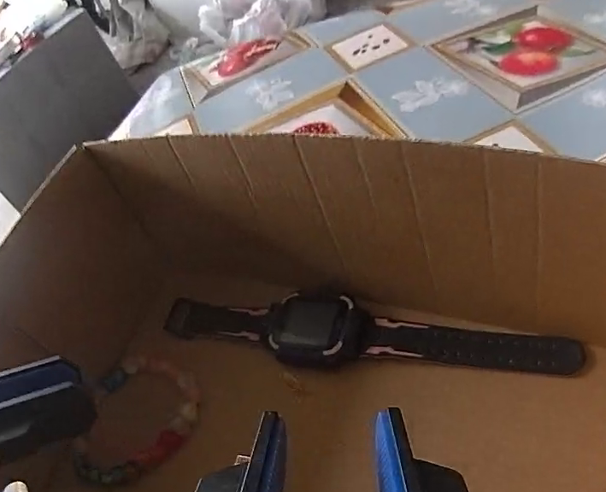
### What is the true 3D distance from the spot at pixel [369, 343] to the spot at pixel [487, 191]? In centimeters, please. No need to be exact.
Roughly 11 cm

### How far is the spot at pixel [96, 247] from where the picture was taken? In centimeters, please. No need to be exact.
Roughly 30 cm

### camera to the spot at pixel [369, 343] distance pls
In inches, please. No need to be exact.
Roughly 10 in

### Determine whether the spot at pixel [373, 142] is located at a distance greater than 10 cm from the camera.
Yes

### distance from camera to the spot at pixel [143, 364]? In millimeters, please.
Roughly 305 mm

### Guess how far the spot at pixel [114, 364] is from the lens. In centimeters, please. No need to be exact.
Roughly 31 cm

